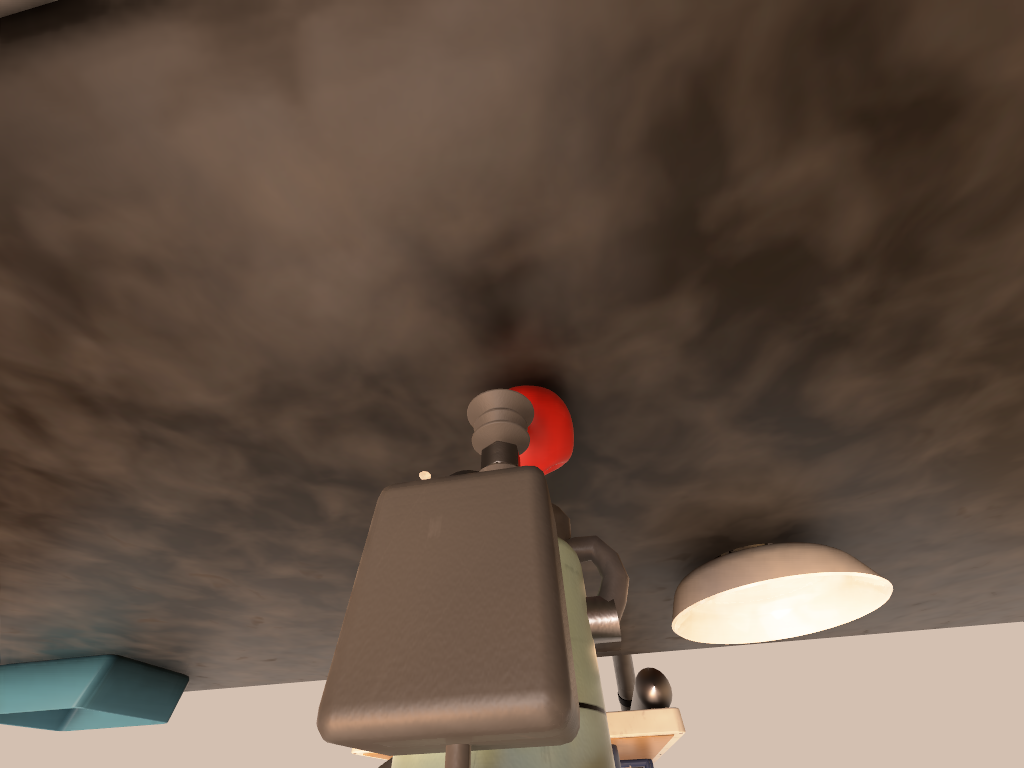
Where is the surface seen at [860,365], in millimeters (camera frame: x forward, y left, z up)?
(176, -169, 9)

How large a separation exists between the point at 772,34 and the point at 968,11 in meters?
0.051

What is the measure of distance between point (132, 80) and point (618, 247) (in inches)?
5.99

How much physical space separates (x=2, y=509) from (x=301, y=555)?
0.179 metres

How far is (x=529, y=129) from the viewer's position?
11.0cm

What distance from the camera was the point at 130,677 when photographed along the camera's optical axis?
0.448 metres

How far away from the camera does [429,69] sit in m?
0.101

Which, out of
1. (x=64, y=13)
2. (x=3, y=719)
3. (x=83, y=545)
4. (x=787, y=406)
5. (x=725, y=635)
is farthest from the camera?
(x=3, y=719)

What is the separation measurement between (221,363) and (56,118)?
0.090 metres

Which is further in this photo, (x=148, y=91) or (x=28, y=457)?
(x=28, y=457)

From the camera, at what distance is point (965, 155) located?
11.8 centimetres

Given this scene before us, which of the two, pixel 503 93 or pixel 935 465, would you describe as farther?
pixel 935 465

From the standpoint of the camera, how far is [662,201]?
0.125 m

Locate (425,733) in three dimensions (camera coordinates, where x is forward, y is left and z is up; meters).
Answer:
(0.042, 0.010, -0.040)

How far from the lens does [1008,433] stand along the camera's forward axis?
0.213 m

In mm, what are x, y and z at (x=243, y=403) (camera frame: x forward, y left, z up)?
(180, 133, -10)

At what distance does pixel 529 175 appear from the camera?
0.118 meters

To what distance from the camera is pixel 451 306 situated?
14.9cm

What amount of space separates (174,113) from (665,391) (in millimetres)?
209

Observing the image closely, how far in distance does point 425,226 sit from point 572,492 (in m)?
0.184

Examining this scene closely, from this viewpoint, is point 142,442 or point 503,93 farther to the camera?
point 142,442

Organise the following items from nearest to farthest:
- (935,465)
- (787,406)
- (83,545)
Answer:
(787,406) < (935,465) < (83,545)

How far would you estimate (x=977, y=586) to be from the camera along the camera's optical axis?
14.87 inches
